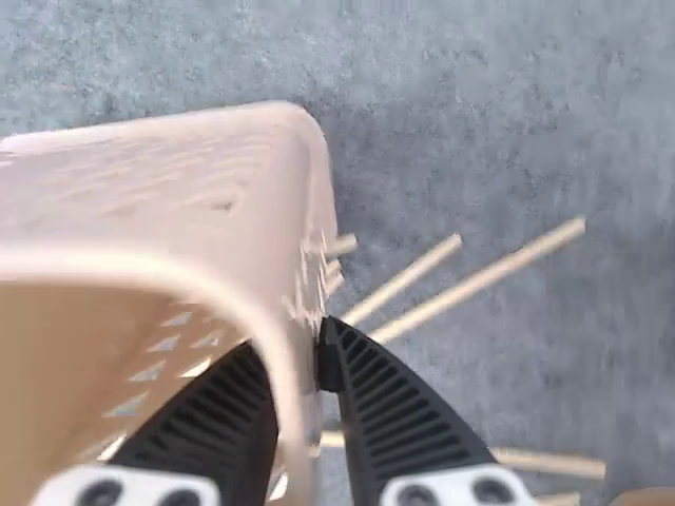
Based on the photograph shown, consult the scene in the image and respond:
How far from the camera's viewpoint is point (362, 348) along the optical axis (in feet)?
0.38

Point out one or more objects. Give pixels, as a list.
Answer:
- basket (158,200)

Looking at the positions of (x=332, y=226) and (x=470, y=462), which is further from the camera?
(x=332, y=226)

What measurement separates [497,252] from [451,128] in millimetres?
65

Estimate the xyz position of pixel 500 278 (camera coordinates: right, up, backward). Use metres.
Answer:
(0.081, -0.015, -0.233)

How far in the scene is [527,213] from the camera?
0.766 feet

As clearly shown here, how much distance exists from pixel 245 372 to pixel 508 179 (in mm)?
177

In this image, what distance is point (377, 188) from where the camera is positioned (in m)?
0.23

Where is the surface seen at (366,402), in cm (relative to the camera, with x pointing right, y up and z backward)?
(0.7, -3.1, -9.7)

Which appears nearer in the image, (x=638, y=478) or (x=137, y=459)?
(x=137, y=459)

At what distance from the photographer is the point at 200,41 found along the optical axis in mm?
237

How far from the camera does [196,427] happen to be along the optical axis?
89 mm

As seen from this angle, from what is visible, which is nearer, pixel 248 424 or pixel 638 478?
pixel 248 424

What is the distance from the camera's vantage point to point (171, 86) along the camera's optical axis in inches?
9.31

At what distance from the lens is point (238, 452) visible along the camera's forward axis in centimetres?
8.4

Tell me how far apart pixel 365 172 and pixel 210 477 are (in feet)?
0.58

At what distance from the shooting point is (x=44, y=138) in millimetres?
234

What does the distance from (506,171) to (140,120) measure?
0.18 metres
